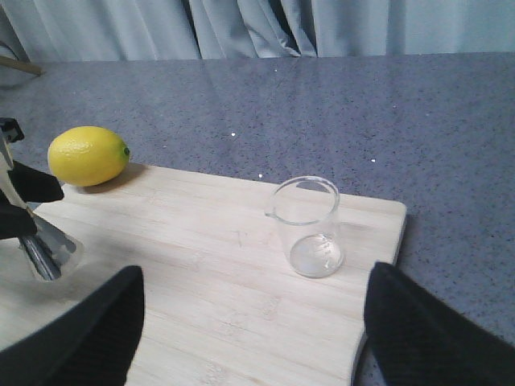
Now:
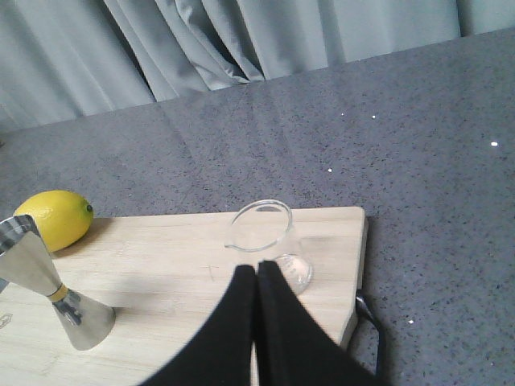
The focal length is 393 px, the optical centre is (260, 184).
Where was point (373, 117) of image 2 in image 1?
[427, 115]
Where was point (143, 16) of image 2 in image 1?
out of view
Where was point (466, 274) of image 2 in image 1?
[502, 291]
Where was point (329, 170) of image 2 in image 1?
[372, 160]
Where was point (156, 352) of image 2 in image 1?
[175, 303]
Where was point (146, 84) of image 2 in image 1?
[195, 38]
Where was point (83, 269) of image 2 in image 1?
[111, 209]
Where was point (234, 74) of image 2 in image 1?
[287, 45]
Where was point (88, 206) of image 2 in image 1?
[125, 149]
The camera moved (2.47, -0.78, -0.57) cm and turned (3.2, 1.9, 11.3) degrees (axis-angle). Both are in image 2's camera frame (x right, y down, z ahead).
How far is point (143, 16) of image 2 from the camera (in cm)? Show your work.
In image 1: out of view, so can't triangulate
Depth by eye ≈ 63.5 cm
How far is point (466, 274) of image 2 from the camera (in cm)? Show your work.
In image 1: (502, 291)
Lens distortion: small
Without the rotation = (502, 291) rotated by (-3.2, -1.9, -11.3) degrees = (506, 264)
Shift in x = 506 − 466 = 40 px
Pixels from centre = 506 − 260 = 246 px
Depth = (focal length × move right − pixels from centre × move ahead) / shift = (393 × 2.47 − 246 × (-0.57)) / 40 = (970.71 − (-140.22)) / 40 = 1110.93 / 40 = 27.8 cm
